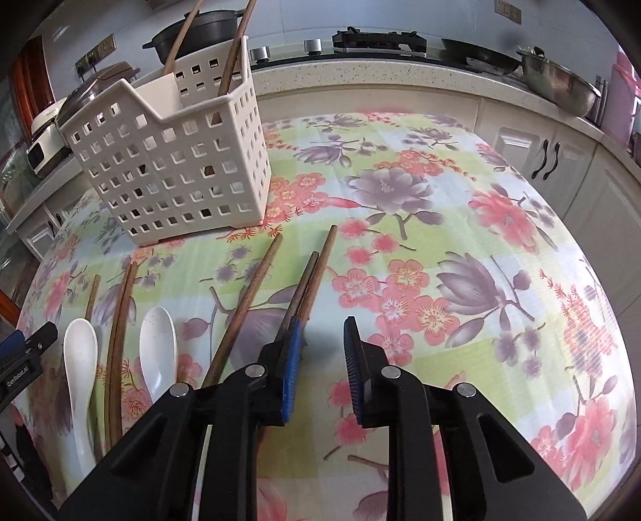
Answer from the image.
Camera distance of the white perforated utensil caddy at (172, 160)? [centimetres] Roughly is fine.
14cm.

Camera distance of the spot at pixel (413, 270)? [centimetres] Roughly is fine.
16cm.

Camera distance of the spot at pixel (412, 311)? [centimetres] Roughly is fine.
14cm.

